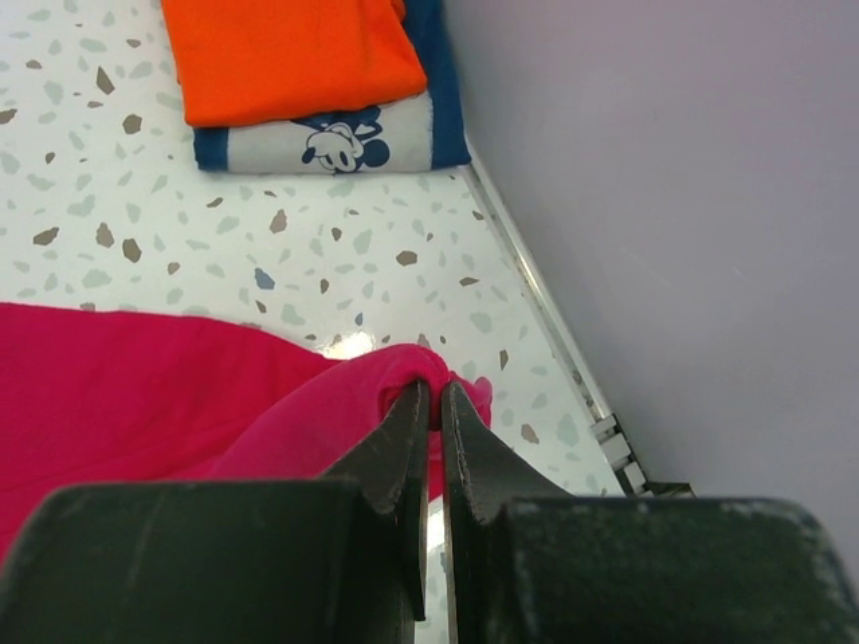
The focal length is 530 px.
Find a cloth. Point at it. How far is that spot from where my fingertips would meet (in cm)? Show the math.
Where the fingertips would meet: pixel (435, 393), depth ~ 14.9 cm
Cloth: pixel (258, 61), depth ~ 41.4 cm
Forward = object depth - fingertip depth = 41.4 - 14.9 = 26.5 cm
Right of the fingertips ~ -14.3 cm
Down from the fingertips ~ -23.1 cm
Total distance = sqrt(forward**2 + right**2 + down**2) = sqrt(26.5**2 + (-14.3)**2 + (-23.1)**2) = 38.0 cm
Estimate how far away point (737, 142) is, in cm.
31.1
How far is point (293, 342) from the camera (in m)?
0.428
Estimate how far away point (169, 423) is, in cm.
38.9
